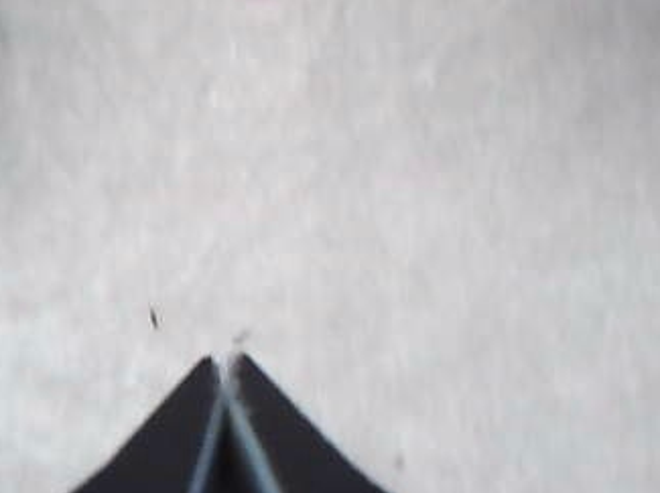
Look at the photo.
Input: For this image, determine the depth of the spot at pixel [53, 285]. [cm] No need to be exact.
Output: 35 centimeters
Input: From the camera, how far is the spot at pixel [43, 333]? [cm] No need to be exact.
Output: 35 centimeters
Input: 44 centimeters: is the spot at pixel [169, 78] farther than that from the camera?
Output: no
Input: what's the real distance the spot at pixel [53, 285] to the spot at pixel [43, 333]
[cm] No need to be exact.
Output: 2 centimeters
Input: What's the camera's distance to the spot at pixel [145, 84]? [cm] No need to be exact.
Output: 34 centimeters
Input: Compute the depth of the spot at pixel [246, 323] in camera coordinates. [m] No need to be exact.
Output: 0.34 meters
